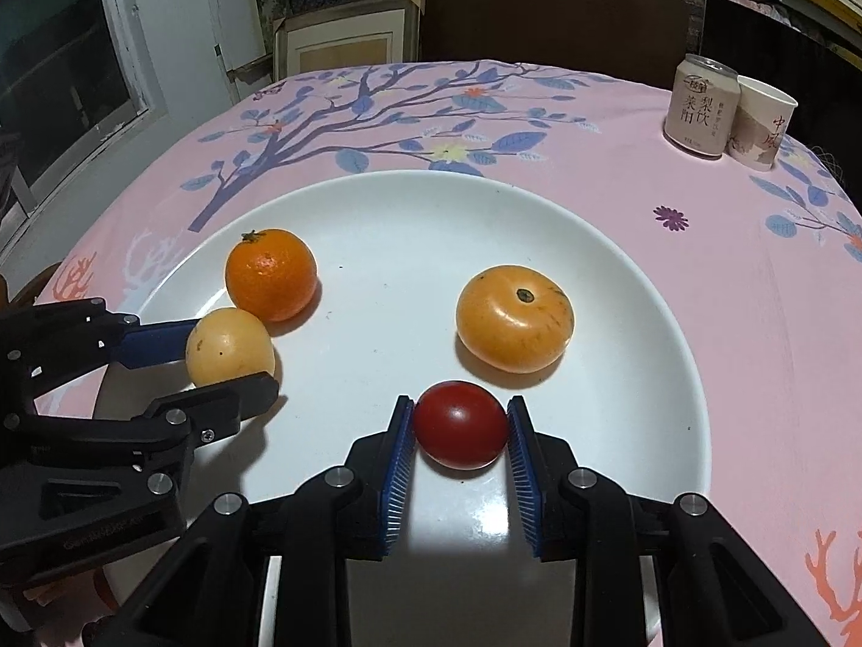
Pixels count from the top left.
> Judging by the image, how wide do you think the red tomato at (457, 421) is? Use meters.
Approx. 0.031 m
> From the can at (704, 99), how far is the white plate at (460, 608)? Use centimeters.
Approx. 38.1 cm
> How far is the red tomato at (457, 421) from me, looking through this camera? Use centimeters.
Approx. 11.0 cm
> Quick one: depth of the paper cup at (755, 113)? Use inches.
Approx. 9.1 in
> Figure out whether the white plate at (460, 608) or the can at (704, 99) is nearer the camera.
The white plate
